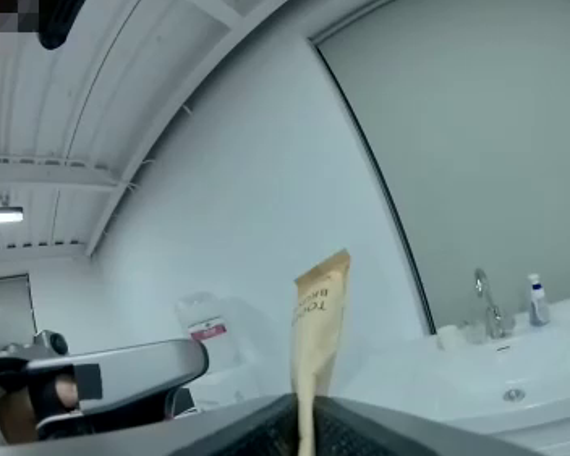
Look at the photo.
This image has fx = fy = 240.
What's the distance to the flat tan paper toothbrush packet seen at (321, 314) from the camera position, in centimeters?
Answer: Its depth is about 11 centimeters.
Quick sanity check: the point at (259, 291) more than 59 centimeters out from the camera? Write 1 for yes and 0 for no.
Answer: 1
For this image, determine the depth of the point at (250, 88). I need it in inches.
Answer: I'd estimate 56 inches.
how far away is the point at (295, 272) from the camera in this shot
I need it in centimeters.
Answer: Around 111 centimeters.
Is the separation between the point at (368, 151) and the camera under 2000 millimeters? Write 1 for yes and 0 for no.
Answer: 1
